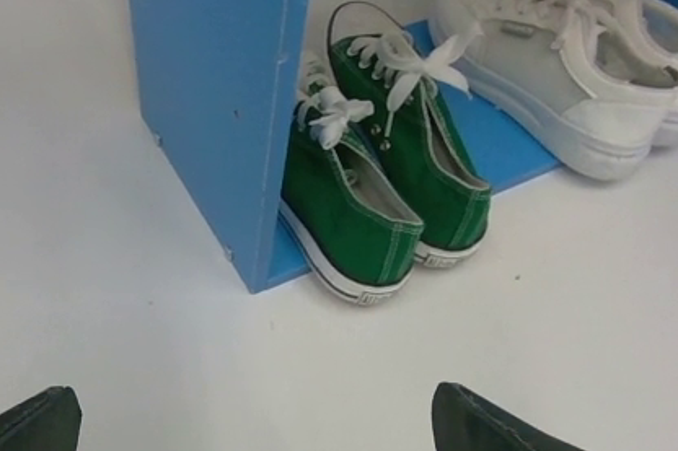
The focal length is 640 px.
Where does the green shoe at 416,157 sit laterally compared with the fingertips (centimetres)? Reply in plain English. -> 11.2 cm right, approximately.
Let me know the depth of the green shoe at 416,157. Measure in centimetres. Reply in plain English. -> I'd estimate 44.3 cm.
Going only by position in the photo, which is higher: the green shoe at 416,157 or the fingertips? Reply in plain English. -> The green shoe at 416,157 is higher in the photo.
